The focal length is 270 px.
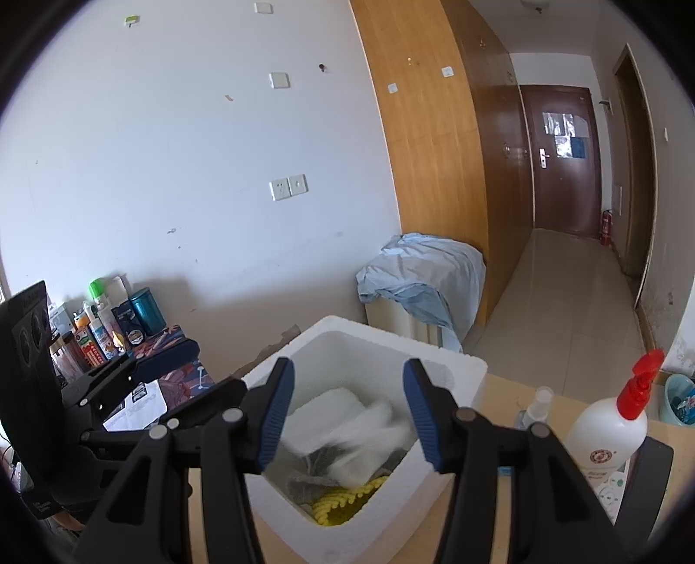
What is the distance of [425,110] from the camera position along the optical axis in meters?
1.159

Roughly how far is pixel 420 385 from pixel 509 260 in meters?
2.184

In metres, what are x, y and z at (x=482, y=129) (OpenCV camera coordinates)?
(0.709, -0.876, 1.076)

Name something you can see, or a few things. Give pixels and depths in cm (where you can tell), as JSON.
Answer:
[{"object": "teal cup", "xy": [147, 312], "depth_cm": 68.8}, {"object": "red trigger", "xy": [634, 398]}, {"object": "white soft sponge", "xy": [343, 417]}, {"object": "grey cloth", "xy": [313, 473]}, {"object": "small clear bottle", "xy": [539, 406]}]

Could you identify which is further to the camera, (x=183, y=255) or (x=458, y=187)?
(x=458, y=187)

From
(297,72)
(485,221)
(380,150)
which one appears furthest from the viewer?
(380,150)

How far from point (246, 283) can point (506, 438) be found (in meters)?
1.072

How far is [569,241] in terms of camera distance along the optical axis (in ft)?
8.014

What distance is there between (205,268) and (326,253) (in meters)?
0.598

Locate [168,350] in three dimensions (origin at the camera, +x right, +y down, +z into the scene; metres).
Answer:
(-0.133, 0.041, 0.161)

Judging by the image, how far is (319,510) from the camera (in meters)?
0.132

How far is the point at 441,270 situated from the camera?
1237 millimetres

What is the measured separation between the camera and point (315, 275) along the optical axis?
50.14 inches

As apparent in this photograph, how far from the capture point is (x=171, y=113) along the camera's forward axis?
62.8 cm

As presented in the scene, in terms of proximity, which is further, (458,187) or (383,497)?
(458,187)

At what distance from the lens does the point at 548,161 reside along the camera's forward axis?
94.34 inches

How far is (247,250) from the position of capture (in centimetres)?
100.2

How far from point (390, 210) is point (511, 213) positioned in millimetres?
1007
